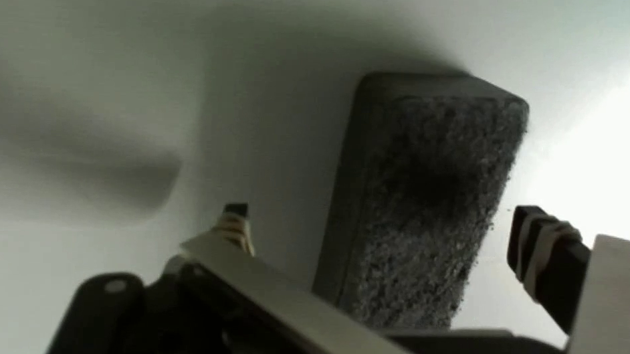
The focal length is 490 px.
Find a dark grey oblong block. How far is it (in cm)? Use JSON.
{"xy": [436, 131], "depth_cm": 14.4}
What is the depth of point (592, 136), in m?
0.20
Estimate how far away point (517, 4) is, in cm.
16.2
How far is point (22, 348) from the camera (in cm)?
17.3
